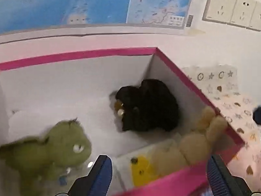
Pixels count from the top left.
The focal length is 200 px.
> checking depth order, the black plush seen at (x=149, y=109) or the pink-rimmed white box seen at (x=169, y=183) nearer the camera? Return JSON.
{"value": "pink-rimmed white box"}
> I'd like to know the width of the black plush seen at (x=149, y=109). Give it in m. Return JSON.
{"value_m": 0.097}
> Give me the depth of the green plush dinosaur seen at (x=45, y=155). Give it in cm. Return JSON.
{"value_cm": 20.7}
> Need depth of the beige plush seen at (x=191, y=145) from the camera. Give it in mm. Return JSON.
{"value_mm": 256}
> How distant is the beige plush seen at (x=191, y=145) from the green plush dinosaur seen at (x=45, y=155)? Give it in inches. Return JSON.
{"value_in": 7.3}
